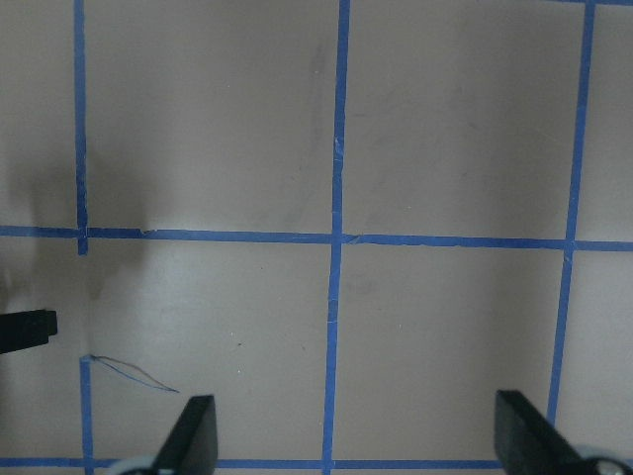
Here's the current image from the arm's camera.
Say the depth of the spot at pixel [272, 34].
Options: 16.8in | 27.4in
16.8in
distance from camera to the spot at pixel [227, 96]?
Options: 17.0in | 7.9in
17.0in
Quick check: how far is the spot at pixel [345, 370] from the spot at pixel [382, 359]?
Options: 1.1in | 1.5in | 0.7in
1.5in
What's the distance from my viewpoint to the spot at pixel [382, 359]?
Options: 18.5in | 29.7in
18.5in
